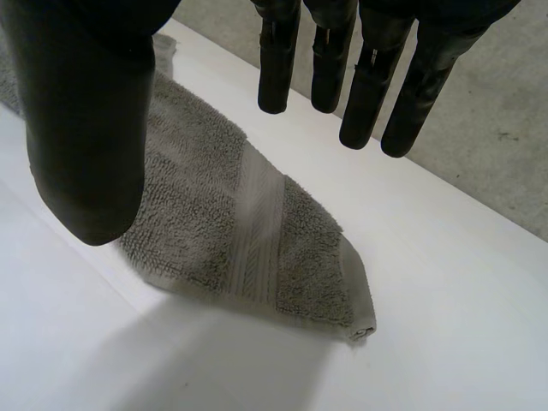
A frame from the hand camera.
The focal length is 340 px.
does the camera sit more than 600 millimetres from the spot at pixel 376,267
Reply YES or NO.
NO
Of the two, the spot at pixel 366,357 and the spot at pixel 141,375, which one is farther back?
spot at pixel 366,357
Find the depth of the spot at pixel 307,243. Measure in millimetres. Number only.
258
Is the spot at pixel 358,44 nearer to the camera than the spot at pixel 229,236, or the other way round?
spot at pixel 229,236
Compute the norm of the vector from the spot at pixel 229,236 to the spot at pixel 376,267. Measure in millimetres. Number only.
131
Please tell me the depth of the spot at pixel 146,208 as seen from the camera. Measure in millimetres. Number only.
220
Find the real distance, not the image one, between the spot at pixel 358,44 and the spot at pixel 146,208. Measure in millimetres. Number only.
509
